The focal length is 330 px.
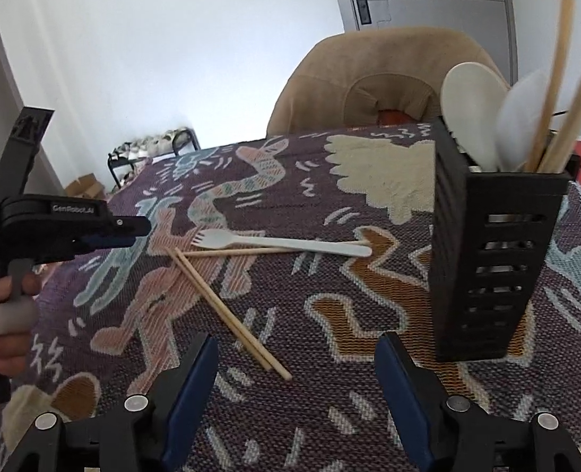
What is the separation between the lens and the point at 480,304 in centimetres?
13.5

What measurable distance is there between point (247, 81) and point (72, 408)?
1772mm

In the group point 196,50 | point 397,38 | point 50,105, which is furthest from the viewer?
point 50,105

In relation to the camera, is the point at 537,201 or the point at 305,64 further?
the point at 305,64

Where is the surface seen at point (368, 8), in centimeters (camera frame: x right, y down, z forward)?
(36.8, -110.4, 126.8)

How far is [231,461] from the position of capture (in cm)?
14.6

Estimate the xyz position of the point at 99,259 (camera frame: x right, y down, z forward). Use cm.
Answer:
(-24.1, 2.6, 36.2)

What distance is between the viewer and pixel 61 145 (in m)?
2.202

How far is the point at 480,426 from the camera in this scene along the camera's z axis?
58 millimetres

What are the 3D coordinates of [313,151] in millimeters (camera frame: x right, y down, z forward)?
(32, -120, 456)

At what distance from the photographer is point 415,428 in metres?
0.068

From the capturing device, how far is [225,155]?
538 millimetres

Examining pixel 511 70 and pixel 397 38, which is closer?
pixel 397 38

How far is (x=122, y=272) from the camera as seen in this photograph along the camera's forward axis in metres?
0.325

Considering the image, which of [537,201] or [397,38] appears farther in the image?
[397,38]

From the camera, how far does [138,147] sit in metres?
1.832

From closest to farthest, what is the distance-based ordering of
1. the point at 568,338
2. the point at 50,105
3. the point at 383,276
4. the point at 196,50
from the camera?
the point at 568,338 < the point at 383,276 < the point at 196,50 < the point at 50,105

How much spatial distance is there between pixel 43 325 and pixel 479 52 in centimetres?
81.0

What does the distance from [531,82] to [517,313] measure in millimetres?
112

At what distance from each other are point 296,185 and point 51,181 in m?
2.753

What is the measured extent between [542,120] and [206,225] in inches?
12.84

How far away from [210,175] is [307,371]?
1.193 ft

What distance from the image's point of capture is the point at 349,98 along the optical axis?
25.48 inches
